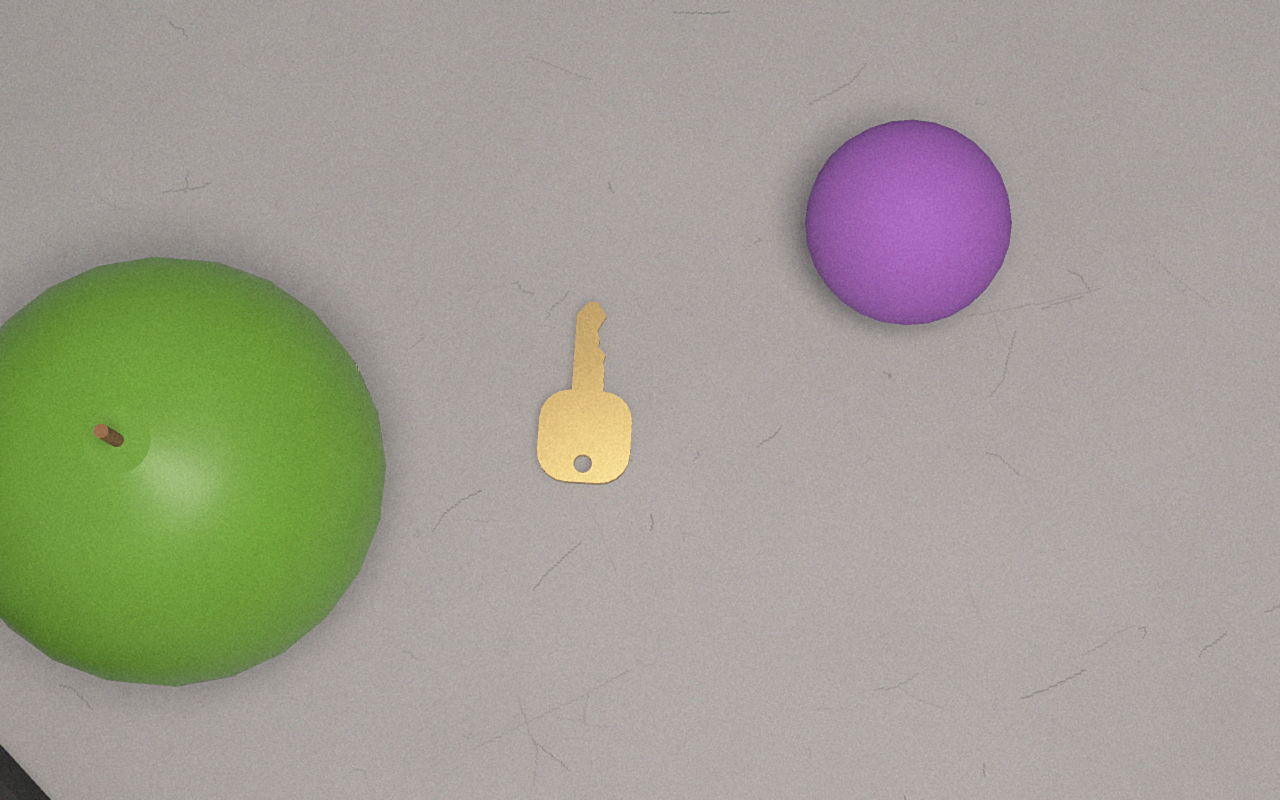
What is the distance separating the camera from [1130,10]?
1.423 feet

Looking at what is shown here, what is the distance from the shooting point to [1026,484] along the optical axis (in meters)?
0.415

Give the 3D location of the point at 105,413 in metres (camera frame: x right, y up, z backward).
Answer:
(-0.094, -0.002, -0.339)

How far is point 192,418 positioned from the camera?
0.341 m

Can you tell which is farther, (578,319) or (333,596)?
(578,319)

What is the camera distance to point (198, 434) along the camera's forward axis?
0.340 m

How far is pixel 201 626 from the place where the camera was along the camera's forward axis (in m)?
0.347

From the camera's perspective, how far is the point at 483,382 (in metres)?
0.419

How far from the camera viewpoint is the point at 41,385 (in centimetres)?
34.3

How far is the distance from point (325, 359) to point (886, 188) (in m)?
0.116

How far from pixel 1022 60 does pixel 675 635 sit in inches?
5.92

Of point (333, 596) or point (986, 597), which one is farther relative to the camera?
point (986, 597)

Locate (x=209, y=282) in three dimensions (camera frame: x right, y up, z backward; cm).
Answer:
(-8.0, 2.2, -35.9)

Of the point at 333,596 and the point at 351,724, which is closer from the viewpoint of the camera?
the point at 333,596

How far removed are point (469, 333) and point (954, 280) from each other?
10.6 centimetres

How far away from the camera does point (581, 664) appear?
0.408 meters

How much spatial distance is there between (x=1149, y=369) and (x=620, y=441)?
0.117m
